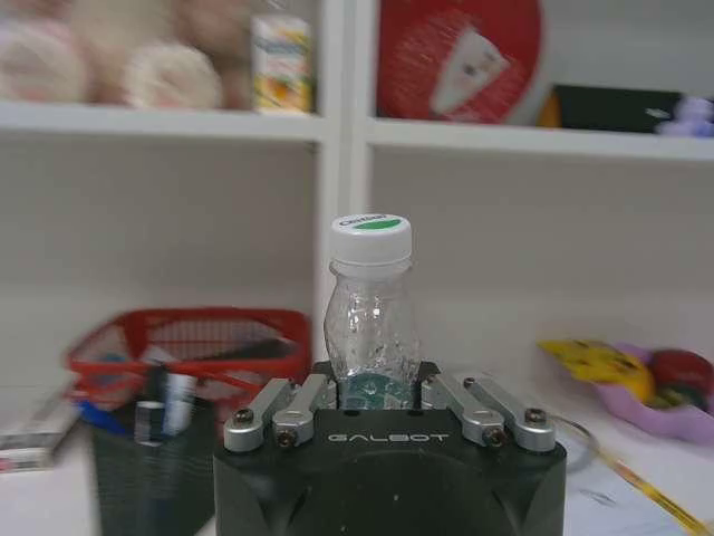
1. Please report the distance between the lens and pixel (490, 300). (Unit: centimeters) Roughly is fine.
~62 cm.
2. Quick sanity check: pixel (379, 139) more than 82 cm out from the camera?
No.
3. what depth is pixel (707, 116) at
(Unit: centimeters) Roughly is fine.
~41 cm.
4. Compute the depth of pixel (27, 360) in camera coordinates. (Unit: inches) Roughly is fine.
~22 in.
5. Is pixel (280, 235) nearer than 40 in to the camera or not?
Yes.
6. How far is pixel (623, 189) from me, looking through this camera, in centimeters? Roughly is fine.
~60 cm.
